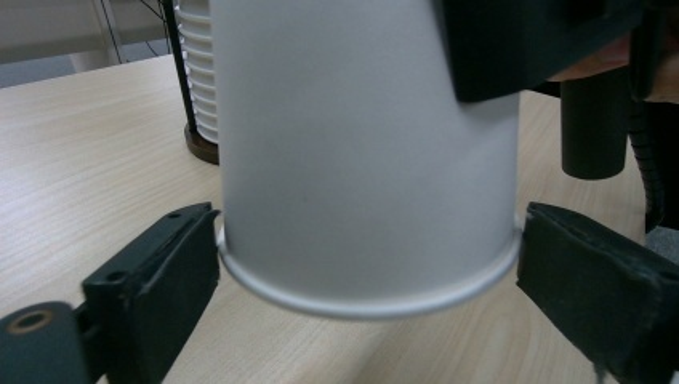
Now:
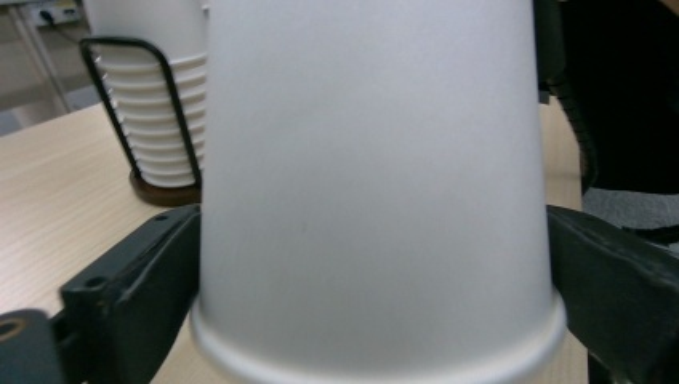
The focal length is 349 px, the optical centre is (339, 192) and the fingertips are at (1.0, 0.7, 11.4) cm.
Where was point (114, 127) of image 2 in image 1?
[179, 78]
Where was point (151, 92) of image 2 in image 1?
[210, 47]
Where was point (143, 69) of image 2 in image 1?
[208, 22]
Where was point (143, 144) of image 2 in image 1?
[204, 99]
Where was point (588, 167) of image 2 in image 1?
[652, 205]
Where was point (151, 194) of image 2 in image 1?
[204, 149]
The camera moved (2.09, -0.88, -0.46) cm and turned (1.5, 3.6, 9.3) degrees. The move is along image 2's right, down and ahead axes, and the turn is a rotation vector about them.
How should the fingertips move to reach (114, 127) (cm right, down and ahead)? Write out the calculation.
Same point in image 1: (179, 78)
Lens distortion: small
With the camera's turn undone = (179, 78) rotated by (-1.5, -3.6, -9.3) degrees = (137, 114)
Parallax in x = 137 - 114 = 23 px
Pixels from centre = 137 - 339 = -202 px
Depth = (focal length * move right - pixels from centre * move ahead) / parallax = (349 * 2.09 - (-202) * (-0.46)) / 23 = (729.41 - 92.92) / 23 = 636.49 / 23 = 27.7 cm
Right of the camera ≈ -18.1 cm
Down from the camera ≈ -5.3 cm
From the fingertips = (right, down, depth) - fingertips = (-18.1, -5.3, 27.7) - (1.0, 0.7, 11.4) = (-19.1, -6.0, 16.3) cm
Would closing now pinch that exact spot? no
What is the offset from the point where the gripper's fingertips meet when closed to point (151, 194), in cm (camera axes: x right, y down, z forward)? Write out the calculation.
Same point in image 1: (204, 149)
Lens distortion: small
With the camera's turn undone = (204, 149) rotated by (-1.5, -3.6, -9.3) degrees = (174, 182)
Parallax in x = 174 - 151 = 23 px
Pixels from centre = 174 - 339 = -165 px
Depth = (focal length * move right - pixels from centre * move ahead) / parallax = (349 * 2.09 - (-165) * (-0.46)) / 23 = (729.41 - 75.9) / 23 = 653.51 / 23 = 28.4 cm
Right of the camera ≈ -15.5 cm
Down from the camera ≈ 0.2 cm
From the fingertips = (right, down, depth) - fingertips = (-15.5, 0.2, 28.4) - (1.0, 0.7, 11.4) = (-16.5, -0.5, 17.0) cm
Would closing now pinch that exact spot? no
